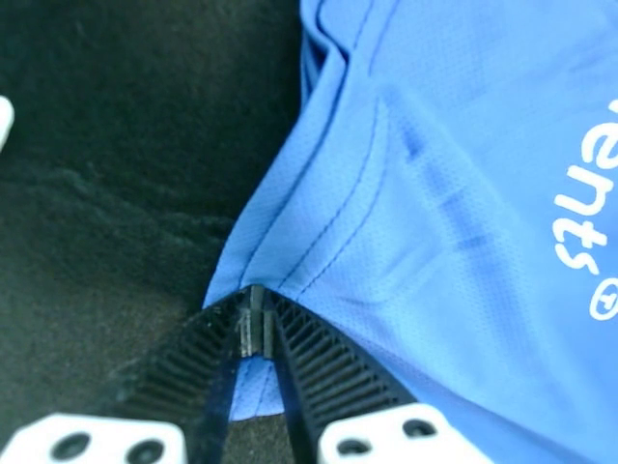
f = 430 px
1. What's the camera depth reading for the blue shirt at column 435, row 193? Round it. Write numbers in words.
Fifteen centimetres
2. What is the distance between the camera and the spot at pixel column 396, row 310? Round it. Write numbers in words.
Fifteen centimetres
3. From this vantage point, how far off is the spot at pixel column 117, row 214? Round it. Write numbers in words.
Fifteen centimetres
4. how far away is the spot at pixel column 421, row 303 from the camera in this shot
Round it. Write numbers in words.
Fifteen centimetres
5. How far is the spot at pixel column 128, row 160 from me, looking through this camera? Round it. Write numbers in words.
Fifteen centimetres
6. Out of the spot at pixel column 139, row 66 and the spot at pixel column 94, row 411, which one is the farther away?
The spot at pixel column 139, row 66
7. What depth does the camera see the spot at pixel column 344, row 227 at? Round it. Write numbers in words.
Fourteen centimetres
